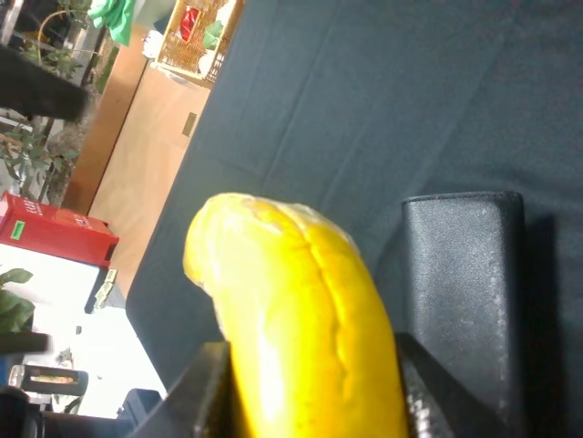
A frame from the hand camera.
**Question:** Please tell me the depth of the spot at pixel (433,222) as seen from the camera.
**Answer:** 30.7 centimeters

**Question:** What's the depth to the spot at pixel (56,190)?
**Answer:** 359.6 centimeters

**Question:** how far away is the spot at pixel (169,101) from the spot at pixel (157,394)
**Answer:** 265.9 centimeters

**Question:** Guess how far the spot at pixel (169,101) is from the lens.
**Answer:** 303.4 centimeters

